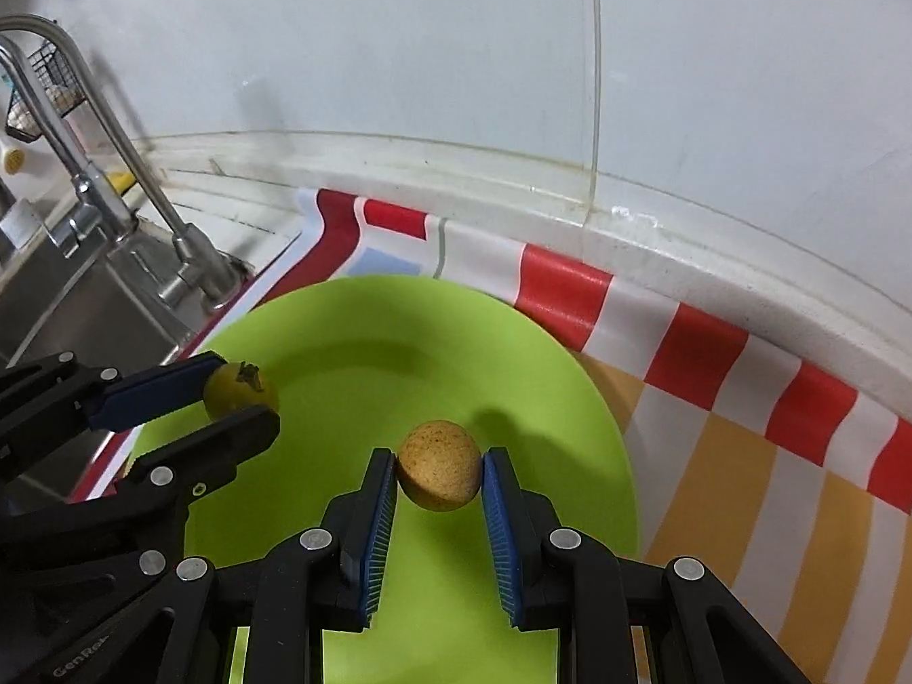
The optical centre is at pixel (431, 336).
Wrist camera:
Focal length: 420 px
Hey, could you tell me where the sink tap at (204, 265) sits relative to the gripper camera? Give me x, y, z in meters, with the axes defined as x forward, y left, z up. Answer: 0.238, 0.152, 0.054
